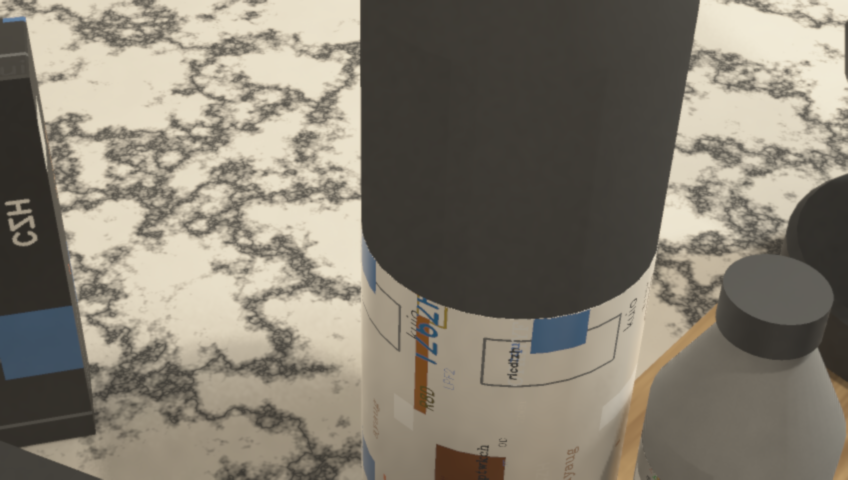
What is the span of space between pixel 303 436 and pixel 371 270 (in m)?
0.170

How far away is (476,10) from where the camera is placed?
0.308m

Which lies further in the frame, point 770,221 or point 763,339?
point 770,221

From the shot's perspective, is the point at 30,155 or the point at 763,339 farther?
the point at 30,155

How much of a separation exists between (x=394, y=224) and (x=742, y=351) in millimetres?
103

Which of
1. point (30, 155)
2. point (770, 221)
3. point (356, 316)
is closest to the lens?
point (30, 155)

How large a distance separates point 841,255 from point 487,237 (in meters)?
0.287

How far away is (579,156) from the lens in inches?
12.80

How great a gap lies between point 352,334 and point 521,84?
285 millimetres

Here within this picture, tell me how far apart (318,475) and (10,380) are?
123mm

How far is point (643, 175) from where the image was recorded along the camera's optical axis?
34.2cm

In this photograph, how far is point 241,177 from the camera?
2.191 feet

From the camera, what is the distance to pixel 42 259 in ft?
1.538

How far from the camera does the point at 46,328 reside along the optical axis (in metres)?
0.488

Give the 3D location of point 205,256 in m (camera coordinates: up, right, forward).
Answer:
(-0.008, -0.102, 0.618)

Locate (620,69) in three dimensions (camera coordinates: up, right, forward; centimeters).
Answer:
(4.0, 4.7, 31.3)

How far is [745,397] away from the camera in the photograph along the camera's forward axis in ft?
1.206

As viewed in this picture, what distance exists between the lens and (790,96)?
742mm

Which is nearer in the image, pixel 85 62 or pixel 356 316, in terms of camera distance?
pixel 356 316

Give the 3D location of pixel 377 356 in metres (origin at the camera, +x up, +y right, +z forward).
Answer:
(-0.035, -0.014, 0.396)

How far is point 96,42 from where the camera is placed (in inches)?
30.25

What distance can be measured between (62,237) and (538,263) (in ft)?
0.709

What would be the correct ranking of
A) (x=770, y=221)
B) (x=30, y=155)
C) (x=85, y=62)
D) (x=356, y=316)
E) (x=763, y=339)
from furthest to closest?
1. (x=85, y=62)
2. (x=770, y=221)
3. (x=356, y=316)
4. (x=30, y=155)
5. (x=763, y=339)
